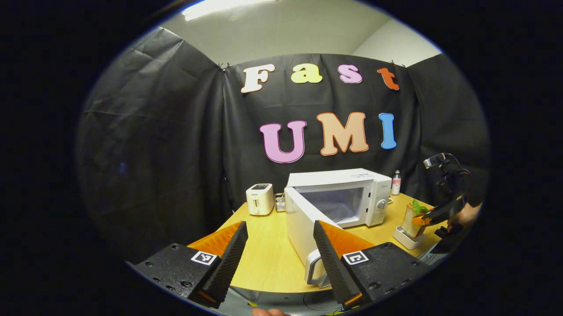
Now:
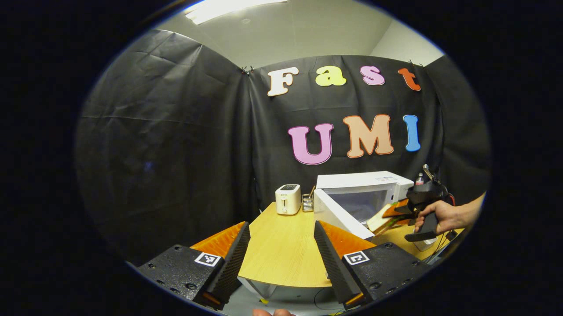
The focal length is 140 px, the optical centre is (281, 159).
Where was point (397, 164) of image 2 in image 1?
[372, 161]
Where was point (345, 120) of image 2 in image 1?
[318, 117]
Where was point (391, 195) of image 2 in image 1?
[368, 193]
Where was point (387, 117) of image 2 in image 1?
[362, 115]
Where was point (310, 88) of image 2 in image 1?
[284, 85]
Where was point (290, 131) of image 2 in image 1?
[262, 128]
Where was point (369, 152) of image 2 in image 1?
[343, 149]
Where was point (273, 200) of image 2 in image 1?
[245, 200]
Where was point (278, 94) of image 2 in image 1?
[252, 91]
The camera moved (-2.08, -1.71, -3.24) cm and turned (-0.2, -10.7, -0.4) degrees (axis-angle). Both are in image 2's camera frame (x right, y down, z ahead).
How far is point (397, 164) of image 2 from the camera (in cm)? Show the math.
Same point in image 1: (372, 161)
Lens distortion: too large to triangulate
Depth by eye ≈ 72.8 cm
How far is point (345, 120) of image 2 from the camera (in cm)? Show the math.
Same point in image 1: (318, 117)
Lens distortion: too large to triangulate
Depth by eye ≈ 81.3 cm
